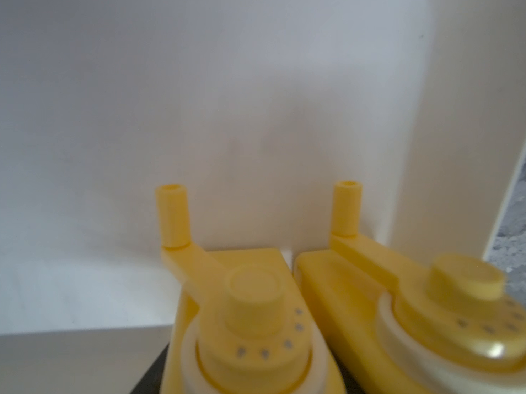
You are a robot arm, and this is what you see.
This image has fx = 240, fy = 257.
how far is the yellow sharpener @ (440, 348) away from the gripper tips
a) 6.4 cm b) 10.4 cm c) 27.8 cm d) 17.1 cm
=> a
